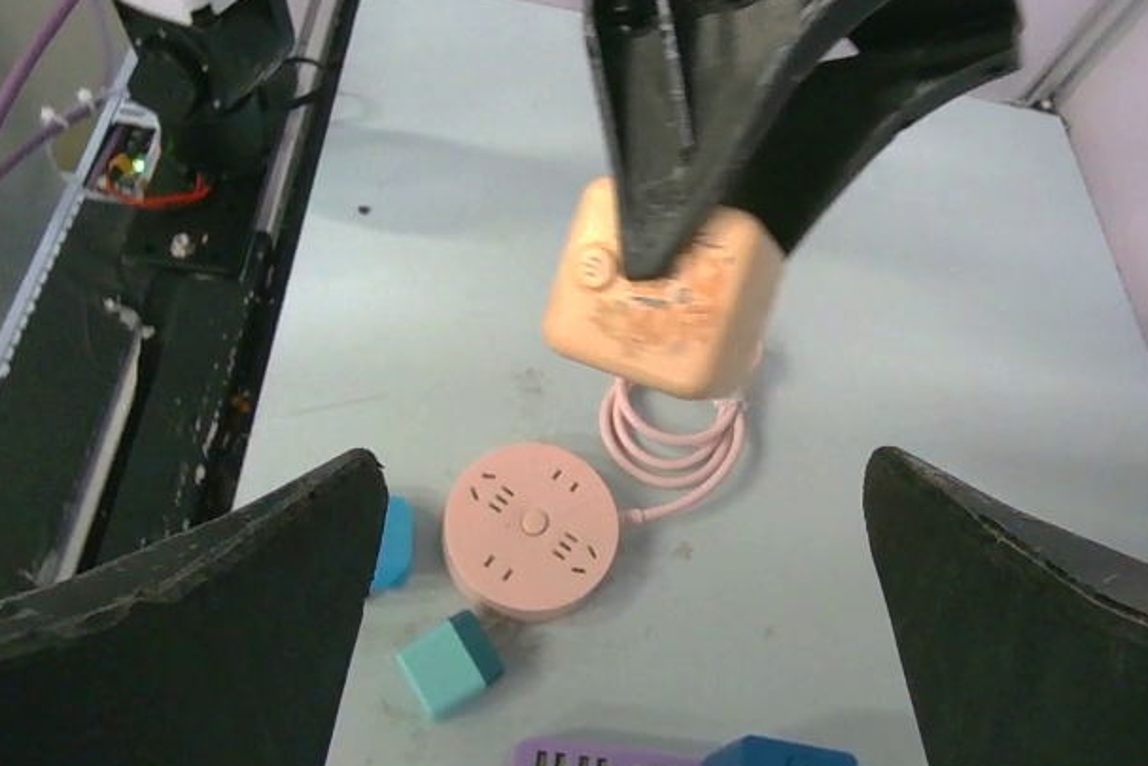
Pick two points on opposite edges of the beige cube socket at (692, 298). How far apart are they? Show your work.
Real size ~ 6.4 cm
Opposite edges: (562, 260), (767, 321)
Apparent size = sqrt((767 - 562)**2 + (321 - 260)**2) = 214 px
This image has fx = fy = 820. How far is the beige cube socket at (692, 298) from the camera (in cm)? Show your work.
Depth = focal length * real size / apparent size = 820 * 6.4 / 214 = 24.5 cm
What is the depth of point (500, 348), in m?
0.552
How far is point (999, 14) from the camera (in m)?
0.244
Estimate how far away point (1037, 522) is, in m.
0.105
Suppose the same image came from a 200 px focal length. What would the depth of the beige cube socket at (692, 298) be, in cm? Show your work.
Depth = focal length * real size / apparent size = 200 * 6.4 / 214 = 6.0 cm
